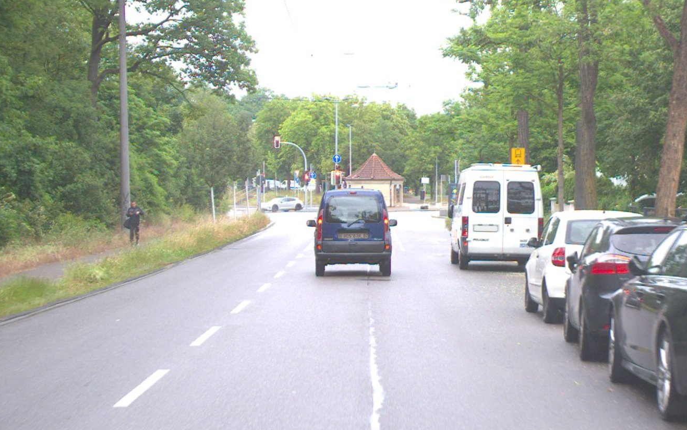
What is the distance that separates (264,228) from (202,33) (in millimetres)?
8862

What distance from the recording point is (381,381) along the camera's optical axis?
1555 cm

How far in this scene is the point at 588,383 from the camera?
1541 cm

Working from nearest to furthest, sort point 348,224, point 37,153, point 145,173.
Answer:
1. point 348,224
2. point 37,153
3. point 145,173

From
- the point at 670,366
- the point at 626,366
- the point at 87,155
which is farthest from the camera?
the point at 87,155

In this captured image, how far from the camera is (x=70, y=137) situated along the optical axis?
63.6 metres

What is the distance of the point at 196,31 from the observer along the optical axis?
7783cm

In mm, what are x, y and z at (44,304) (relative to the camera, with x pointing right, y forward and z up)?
(-4716, 28282, -1408)

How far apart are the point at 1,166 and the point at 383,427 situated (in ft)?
169

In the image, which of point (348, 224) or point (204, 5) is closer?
point (348, 224)

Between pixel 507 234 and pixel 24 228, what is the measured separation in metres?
18.4

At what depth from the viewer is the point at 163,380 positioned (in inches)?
611

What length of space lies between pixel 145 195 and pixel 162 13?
8.43m

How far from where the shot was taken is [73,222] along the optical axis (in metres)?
61.2

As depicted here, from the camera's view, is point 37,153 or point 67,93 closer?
point 37,153

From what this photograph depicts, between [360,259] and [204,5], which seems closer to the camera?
[360,259]

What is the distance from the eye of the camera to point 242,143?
2693 inches

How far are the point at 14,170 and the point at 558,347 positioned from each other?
45.1m

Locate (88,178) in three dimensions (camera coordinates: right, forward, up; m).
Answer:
(-10.15, 71.33, 1.44)

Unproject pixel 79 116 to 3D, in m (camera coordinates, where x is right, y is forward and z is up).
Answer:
(-11.26, 76.31, 4.17)

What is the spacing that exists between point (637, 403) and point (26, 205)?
4768 centimetres

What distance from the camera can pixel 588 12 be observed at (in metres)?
41.2

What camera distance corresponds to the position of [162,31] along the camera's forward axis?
78.0 meters
